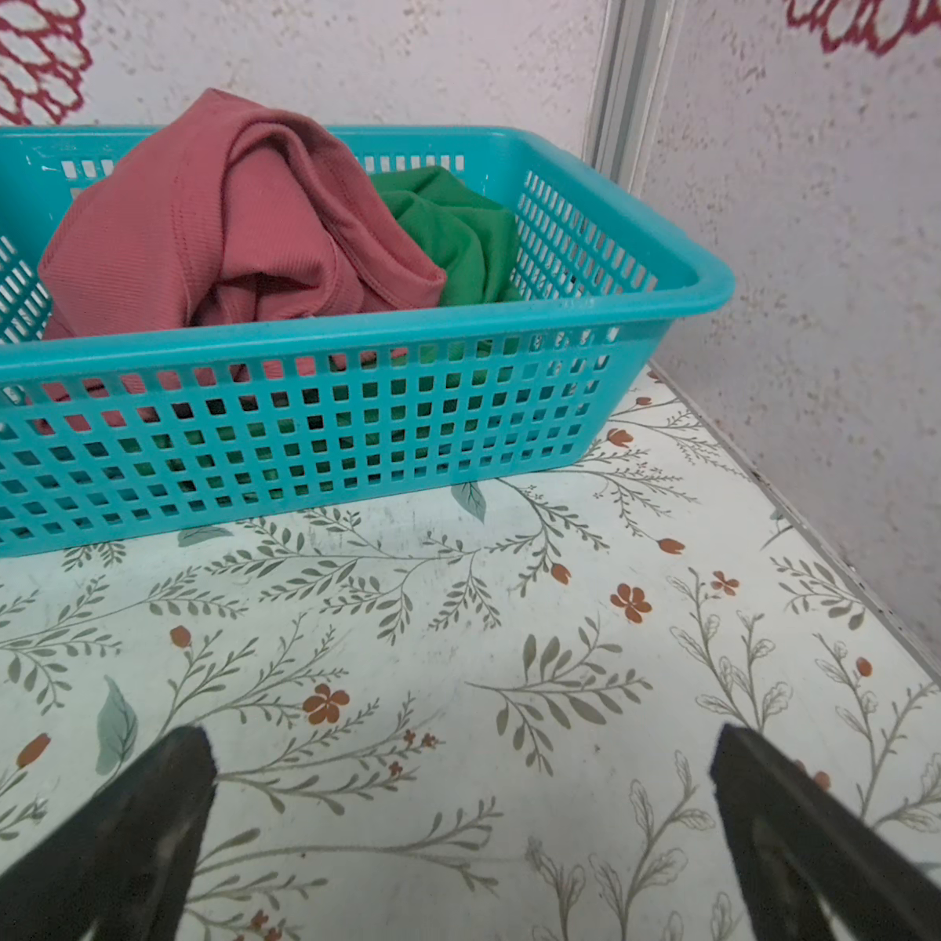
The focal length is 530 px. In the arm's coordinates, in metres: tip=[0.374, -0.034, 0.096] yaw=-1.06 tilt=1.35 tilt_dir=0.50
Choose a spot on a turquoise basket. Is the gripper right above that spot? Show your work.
Turquoise basket: pixel (24, 459)
Spot straight below the gripper: (452, 897)
Error right in the picture ≈ -0.152 m
Error up in the picture ≈ 0.103 m
Picture right, in the arm's axes = (cos(yaw), sin(yaw)) = (cos(-1.06), sin(-1.06)) = (0.489, -0.872)
Picture up, in the arm's axes = (-sin(yaw), cos(yaw)) = (0.872, 0.489)
Move = error right · picture right + error up · picture up = -0.152 · (0.489, -0.872) + 0.103 · (0.872, 0.489) = (0.015, 0.183) m
Goal = tip + move = (0.374, -0.034) + (0.015, 0.183) = (0.389, 0.149) m
Length of the move = √(0.015² + 0.183²) = 0.184 m
Lined up (within 0.02 m)? 0.184 ≥ 0.02, so no
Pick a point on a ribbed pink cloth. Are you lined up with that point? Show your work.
Ribbed pink cloth: pixel (238, 223)
Spot straight below the gripper: (452, 897)
Error right in the picture ≈ -0.096 m
Error up in the picture ≈ 0.195 m
Picture right, in the arm's axes = (cos(yaw), sin(yaw)) = (cos(-1.06), sin(-1.06)) = (0.489, -0.872)
Picture up, in the arm's axes = (-sin(yaw), cos(yaw)) = (0.872, 0.489)
Move = error right · picture right + error up · picture up = -0.096 · (0.489, -0.872) + 0.195 · (0.872, 0.489) = (0.123, 0.179) m
Goal = tip + move = (0.374, -0.034) + (0.123, 0.179) = (0.497, 0.145) m
Length of the move = √(0.123² + 0.179²) = 0.217 m
Lined up (within 0.02 m)? 0.217 ≥ 0.02, so no
